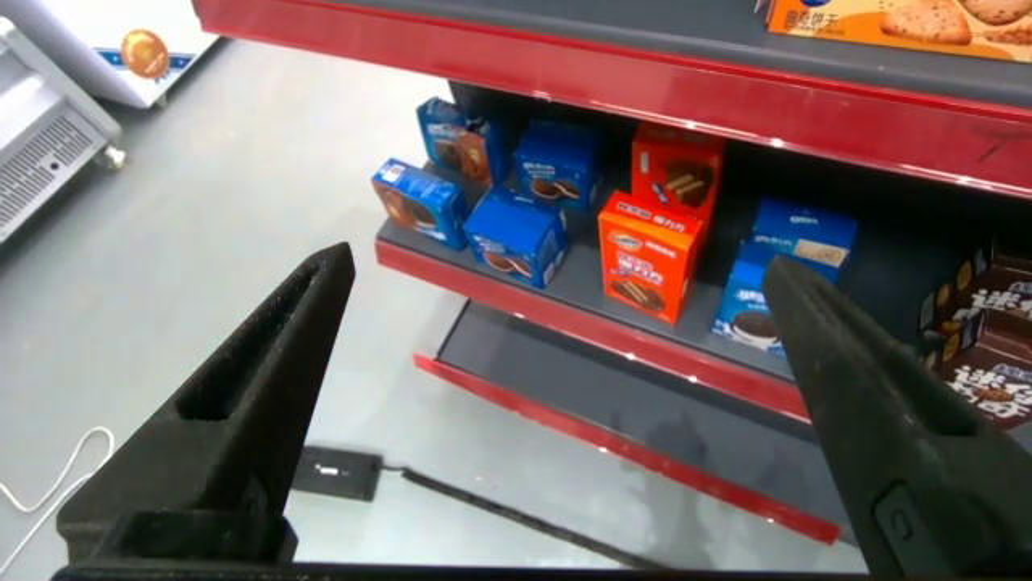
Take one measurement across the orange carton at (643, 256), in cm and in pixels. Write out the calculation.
Real span ≈ 10.6 cm
Endpoints: (600, 241), (691, 274)
Span in pixels = √((691 - 600)² + (274 - 241)²) = 97 px
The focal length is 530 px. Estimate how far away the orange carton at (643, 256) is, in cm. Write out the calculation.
Distance from the camera = focal length · real span / span in pixels = 530 · 10.6 / 97 = 57.9 cm
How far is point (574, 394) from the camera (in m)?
1.105
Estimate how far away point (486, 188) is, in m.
0.830
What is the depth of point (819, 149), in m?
0.302
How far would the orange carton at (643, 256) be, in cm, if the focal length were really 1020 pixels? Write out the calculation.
Distance from the camera = focal length · real span / span in pixels = 1020 · 10.6 / 97 = 111.5 cm
